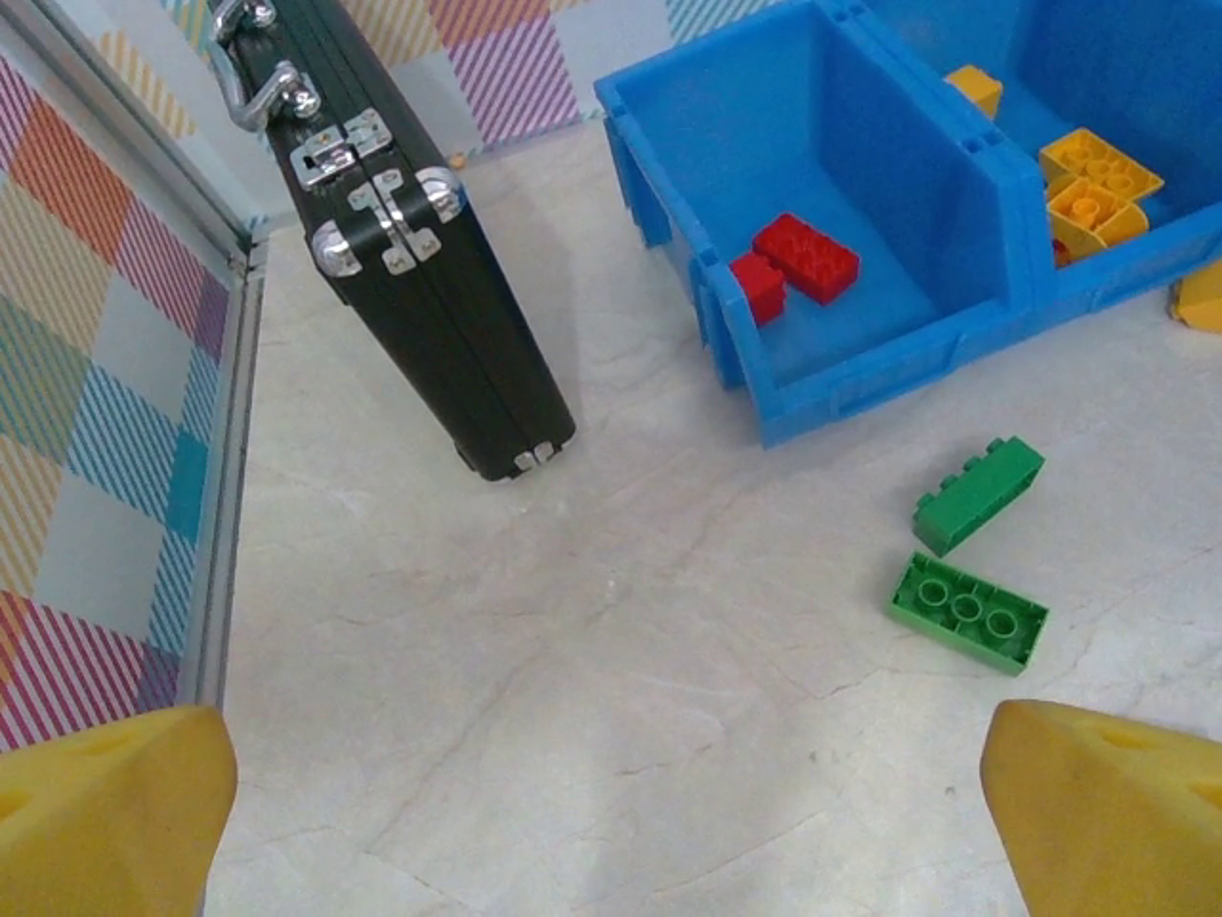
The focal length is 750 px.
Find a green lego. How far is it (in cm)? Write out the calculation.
Location: (995, 625)
Edge pixels: (952, 647), (982, 581)
Size in pixels = √((982 − 952)² + (647 − 581)²) = 72 px
Physical size ≈ 3.6 cm
Distance from the camera = focal length × physical size / size in pixels = 750 × 3.6 / 72 = 37.5 cm
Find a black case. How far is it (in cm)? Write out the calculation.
Location: (396, 239)
Edge pixels: (319, 265), (461, 183)
Size in pixels = √((461 − 319)² + (265 − 183)²) = 164 px
Physical size ≈ 6.4 cm
Distance from the camera = focal length × physical size / size in pixels = 750 × 6.4 / 164 = 29.3 cm
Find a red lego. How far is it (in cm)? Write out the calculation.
Location: (812, 258)
Edge pixels: (761, 232), (851, 286)
Size in pixels = √((851 − 761)² + (286 − 232)²) = 105 px
Physical size ≈ 6.8 cm
Distance from the camera = focal length × physical size / size in pixels = 750 × 6.8 / 105 = 48.6 cm
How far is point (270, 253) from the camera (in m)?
0.635
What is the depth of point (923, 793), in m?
0.338
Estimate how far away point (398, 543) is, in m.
0.467
